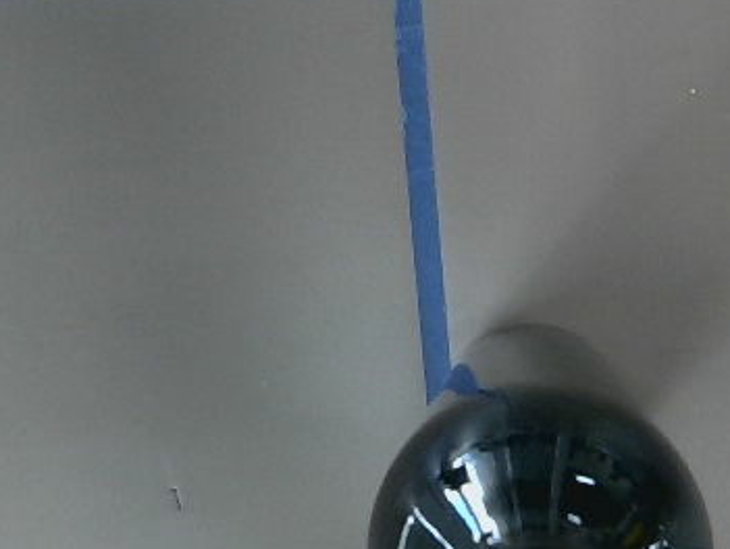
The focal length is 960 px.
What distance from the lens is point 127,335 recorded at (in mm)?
369

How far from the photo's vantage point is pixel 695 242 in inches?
12.91

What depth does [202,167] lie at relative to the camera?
35.9 cm

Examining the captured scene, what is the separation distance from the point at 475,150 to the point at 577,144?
0.036 metres

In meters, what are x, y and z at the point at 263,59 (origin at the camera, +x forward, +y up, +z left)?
(0.352, 0.077, 0.036)

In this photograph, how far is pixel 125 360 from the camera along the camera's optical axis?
370 mm

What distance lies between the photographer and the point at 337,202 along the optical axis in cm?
35.1

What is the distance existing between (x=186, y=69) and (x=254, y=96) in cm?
2.7

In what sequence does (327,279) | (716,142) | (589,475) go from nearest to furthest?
(589,475), (716,142), (327,279)

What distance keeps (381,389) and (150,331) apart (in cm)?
8.9

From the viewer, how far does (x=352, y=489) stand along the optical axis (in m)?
0.357

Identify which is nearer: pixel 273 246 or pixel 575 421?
pixel 575 421

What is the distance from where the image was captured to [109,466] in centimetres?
37.4

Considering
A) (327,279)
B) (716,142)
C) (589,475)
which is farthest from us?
(327,279)

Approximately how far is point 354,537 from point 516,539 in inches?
7.83

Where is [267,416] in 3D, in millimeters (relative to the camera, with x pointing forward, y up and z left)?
(361, -53, 36)

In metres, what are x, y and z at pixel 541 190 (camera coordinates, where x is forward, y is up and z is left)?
(0.337, 0.030, -0.062)

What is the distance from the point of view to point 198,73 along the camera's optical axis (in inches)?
14.05

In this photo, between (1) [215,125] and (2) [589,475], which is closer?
(2) [589,475]

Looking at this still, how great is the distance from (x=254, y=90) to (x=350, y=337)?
0.312 feet

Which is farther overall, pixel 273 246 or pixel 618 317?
pixel 273 246

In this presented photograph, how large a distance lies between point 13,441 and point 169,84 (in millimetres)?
148

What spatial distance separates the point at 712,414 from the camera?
33.1 centimetres
